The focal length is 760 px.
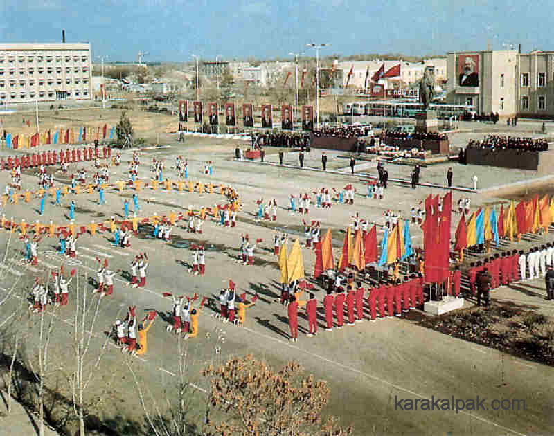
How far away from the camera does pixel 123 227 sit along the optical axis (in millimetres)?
31562

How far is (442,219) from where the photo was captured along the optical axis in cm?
2108

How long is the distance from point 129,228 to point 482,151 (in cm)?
2476

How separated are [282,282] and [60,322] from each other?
21.0ft

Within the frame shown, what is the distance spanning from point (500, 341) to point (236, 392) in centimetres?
1066

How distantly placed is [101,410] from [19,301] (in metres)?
8.20

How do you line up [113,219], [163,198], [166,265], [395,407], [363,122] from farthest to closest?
[363,122] > [163,198] > [113,219] > [166,265] > [395,407]

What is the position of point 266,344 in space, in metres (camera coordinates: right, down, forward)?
(-0.27, 3.22, 19.28)

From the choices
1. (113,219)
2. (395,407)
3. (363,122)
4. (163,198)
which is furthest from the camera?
(363,122)

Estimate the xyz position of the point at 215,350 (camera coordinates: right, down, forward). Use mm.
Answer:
(-1488, 3219, 18344)

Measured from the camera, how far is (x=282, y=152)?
5512 centimetres

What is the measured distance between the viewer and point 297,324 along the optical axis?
794 inches

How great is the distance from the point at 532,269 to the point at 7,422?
16.4 meters

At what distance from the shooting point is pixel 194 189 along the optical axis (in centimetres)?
4247

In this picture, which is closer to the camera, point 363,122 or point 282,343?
point 282,343

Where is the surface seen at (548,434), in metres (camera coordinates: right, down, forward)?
(5.18, 4.15, 14.45)

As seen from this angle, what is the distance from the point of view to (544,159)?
148ft

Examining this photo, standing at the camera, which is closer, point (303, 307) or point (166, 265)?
point (303, 307)

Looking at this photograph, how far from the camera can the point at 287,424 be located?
34.1 feet

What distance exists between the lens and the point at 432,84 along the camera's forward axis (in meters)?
66.1

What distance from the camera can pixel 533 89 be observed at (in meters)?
75.3

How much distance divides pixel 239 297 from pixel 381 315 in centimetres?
408

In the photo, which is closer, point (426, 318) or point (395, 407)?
point (395, 407)
